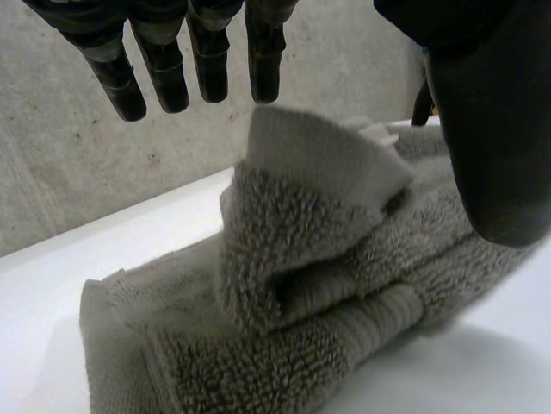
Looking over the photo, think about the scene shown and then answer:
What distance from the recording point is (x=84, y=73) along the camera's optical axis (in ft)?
1.960

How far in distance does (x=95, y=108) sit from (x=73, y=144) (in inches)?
3.02

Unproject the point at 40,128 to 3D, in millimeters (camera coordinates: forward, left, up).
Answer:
(566, 399, 137)

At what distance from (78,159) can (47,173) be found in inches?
2.15

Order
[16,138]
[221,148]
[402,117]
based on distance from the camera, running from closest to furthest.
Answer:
1. [16,138]
2. [221,148]
3. [402,117]

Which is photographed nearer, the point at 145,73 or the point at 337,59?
the point at 145,73

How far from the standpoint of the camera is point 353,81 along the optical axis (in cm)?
100.0

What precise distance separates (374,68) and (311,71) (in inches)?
10.47

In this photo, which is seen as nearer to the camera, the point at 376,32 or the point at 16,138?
the point at 16,138

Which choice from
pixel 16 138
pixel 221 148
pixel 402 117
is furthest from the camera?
pixel 402 117

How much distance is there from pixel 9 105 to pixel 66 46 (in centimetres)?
14.0

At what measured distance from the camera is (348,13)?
3.168 ft

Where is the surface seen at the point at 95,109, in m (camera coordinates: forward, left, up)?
(0.612, 0.330, 0.182)

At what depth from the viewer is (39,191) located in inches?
22.49

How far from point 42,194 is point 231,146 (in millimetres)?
380

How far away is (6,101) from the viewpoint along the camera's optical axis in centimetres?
53.8

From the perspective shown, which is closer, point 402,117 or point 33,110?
point 33,110

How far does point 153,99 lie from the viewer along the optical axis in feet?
2.197

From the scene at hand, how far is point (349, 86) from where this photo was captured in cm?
99.2

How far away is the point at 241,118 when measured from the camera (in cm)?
79.0

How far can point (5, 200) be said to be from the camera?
54.6 centimetres

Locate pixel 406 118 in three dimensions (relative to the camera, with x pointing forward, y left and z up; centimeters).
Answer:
(117.7, -45.6, 31.9)

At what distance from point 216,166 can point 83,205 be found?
0.908 feet
